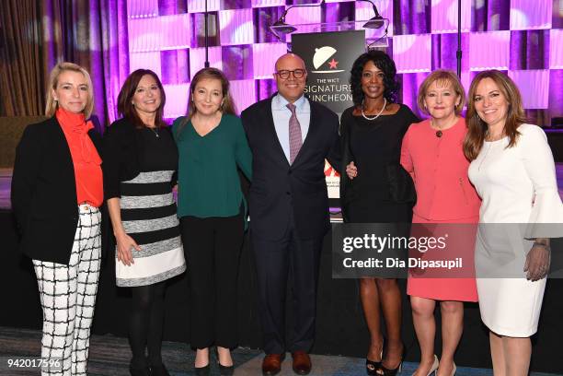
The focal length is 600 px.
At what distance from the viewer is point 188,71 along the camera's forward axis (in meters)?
7.36

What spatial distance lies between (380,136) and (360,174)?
6.8 inches

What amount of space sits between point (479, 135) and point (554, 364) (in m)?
1.20

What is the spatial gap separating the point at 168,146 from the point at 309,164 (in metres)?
0.58

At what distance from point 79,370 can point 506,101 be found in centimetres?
185

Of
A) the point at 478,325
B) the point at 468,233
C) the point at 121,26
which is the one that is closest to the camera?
the point at 468,233

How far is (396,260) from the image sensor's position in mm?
2498

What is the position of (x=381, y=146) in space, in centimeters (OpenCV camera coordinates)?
(40, -17, 241)

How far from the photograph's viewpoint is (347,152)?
249 centimetres

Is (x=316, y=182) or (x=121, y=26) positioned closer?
(x=316, y=182)

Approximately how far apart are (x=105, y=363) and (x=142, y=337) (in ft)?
1.71

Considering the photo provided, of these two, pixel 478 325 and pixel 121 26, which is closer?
pixel 478 325

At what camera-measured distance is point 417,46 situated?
6.48 meters

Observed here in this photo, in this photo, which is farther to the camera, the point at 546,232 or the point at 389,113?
the point at 389,113

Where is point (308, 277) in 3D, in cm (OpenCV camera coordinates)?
(12, 38, 255)

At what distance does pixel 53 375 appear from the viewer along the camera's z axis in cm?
214

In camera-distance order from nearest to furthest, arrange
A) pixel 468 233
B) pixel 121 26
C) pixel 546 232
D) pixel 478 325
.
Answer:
pixel 546 232, pixel 468 233, pixel 478 325, pixel 121 26

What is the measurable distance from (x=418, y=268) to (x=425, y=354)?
1.19 feet

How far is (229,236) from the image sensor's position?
2.48 meters

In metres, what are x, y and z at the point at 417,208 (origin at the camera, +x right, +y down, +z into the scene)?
(0.53, 0.08, 2.32)

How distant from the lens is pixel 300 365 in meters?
2.60

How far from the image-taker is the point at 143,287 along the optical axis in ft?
7.84

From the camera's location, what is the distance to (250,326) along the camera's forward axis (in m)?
3.01
